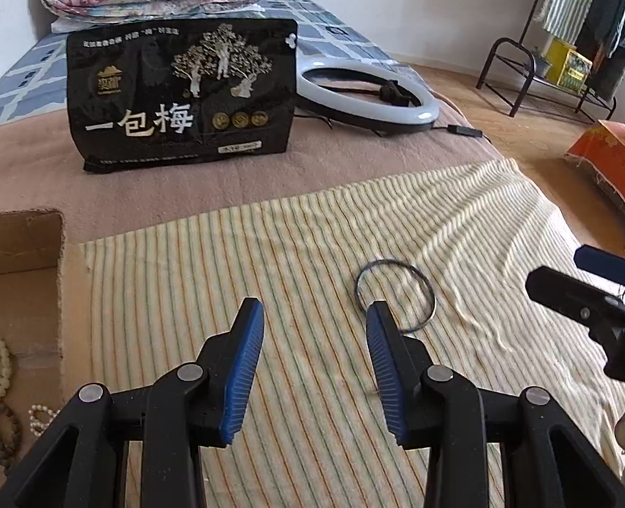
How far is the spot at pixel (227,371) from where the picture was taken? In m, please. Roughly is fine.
0.08 m.

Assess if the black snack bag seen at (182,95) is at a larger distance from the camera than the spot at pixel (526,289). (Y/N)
Y

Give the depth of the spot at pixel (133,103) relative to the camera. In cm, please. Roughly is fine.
I'd estimate 26 cm.

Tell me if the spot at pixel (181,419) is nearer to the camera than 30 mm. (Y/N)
N

